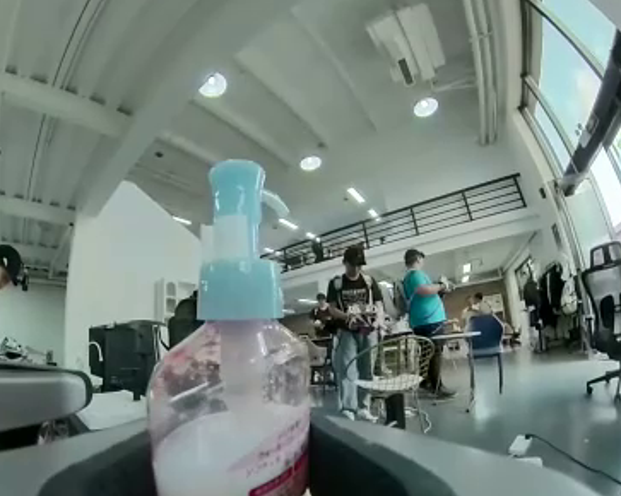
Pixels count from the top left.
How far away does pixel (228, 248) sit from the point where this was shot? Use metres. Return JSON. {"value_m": 0.08}
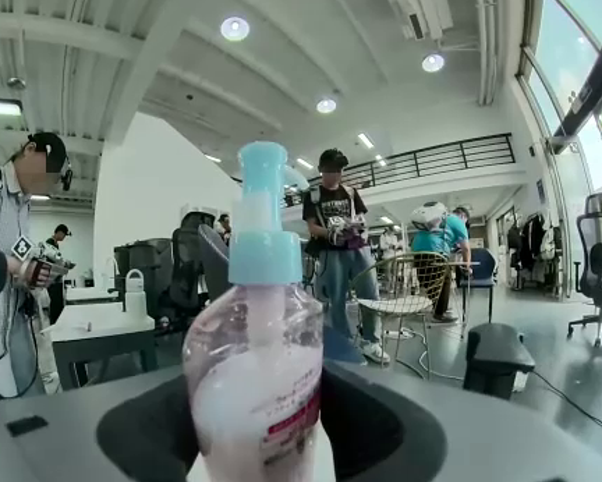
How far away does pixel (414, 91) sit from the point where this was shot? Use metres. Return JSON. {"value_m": 4.78}
